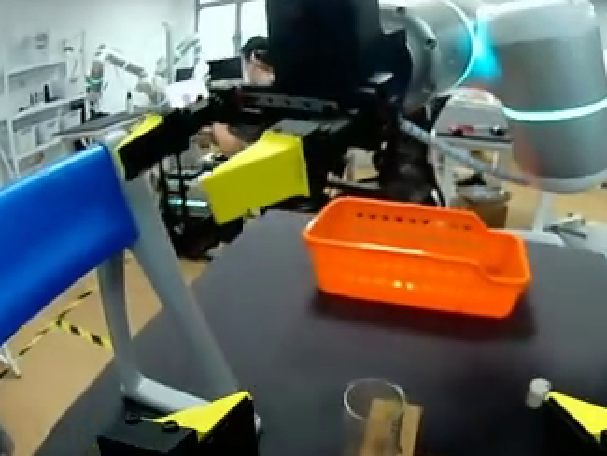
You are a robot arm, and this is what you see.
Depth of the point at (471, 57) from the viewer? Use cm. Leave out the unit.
30.5
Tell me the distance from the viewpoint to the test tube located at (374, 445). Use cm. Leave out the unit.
12.1
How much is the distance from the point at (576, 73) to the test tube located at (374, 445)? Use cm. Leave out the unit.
29.1
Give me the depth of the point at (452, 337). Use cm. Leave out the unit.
44.2
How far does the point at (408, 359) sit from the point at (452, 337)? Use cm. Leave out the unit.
7.1
